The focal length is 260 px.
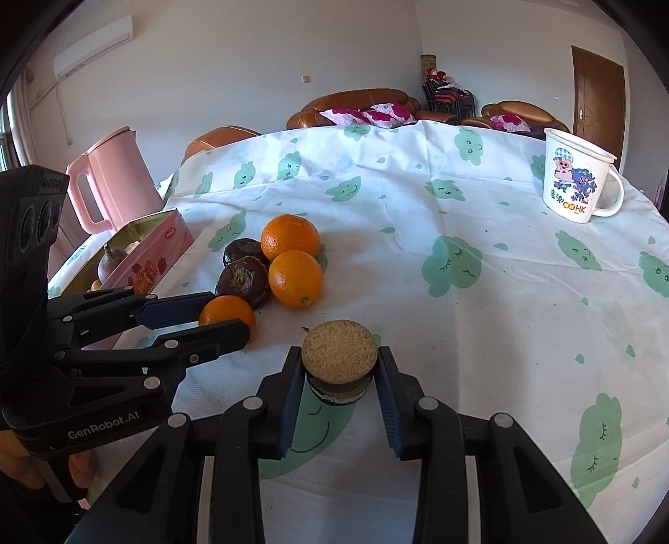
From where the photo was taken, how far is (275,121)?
7.331 feet

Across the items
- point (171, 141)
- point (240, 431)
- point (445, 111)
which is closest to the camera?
point (240, 431)

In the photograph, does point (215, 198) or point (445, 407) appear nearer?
point (445, 407)

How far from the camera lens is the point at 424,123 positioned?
1.055 feet

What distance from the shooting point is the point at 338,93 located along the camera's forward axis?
2.329m

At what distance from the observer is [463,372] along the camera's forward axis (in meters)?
0.118

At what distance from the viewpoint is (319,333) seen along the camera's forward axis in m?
0.118

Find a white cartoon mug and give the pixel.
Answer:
(579,175)

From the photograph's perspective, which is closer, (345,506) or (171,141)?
(345,506)

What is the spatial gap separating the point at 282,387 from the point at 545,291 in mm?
184

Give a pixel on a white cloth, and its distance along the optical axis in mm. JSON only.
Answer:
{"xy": [460, 209], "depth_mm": 233}

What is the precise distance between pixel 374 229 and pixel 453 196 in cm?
11.2

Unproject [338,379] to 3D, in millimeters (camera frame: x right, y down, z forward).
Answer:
(0, 37, 100)

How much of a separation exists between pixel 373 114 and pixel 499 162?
259.8 centimetres

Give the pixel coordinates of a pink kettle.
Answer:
(111,180)

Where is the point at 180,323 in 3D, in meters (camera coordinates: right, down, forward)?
(-0.102, 0.023, 0.143)

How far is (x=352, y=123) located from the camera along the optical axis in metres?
2.053

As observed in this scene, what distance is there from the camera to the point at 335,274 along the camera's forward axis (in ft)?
0.629

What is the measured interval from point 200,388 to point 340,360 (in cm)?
9.7

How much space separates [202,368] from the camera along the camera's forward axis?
0.479 ft
